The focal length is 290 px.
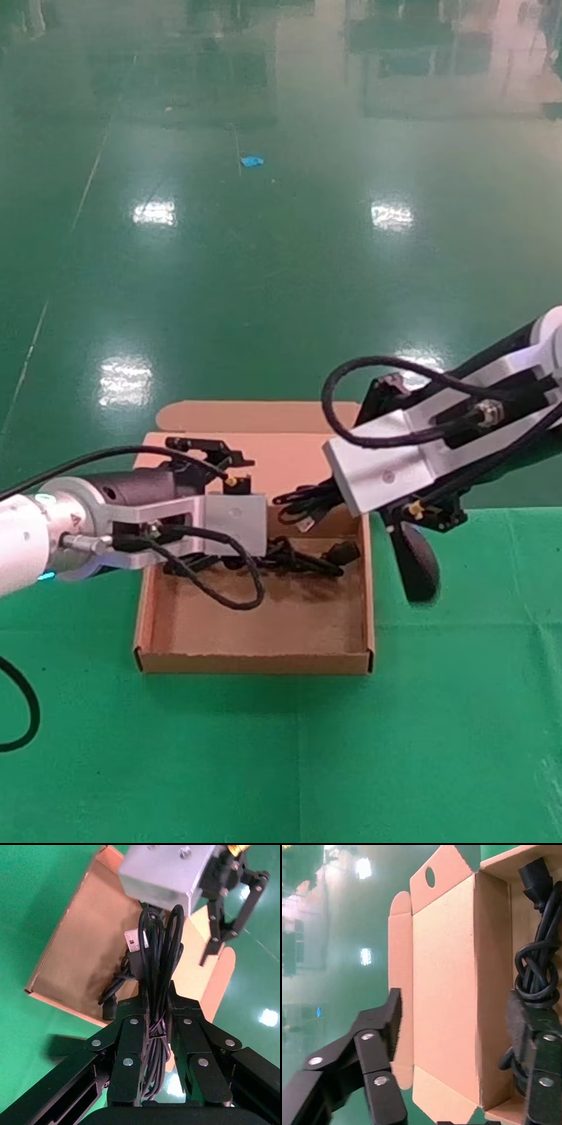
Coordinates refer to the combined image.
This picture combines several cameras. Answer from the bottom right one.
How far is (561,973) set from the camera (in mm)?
253

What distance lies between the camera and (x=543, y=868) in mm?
239

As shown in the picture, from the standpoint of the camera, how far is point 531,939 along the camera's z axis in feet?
0.91

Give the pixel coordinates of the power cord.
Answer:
(538, 963)

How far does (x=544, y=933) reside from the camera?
0.24 meters

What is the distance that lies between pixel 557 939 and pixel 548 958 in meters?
0.02

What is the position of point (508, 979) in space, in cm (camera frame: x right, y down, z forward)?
(8.9, -0.5, 29.2)

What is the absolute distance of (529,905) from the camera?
0.28m

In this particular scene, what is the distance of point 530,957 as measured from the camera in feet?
0.83

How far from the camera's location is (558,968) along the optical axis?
25.5cm

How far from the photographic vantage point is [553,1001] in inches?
9.73

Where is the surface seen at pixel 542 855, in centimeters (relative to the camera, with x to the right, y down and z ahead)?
(10.0, -10.8, 23.6)
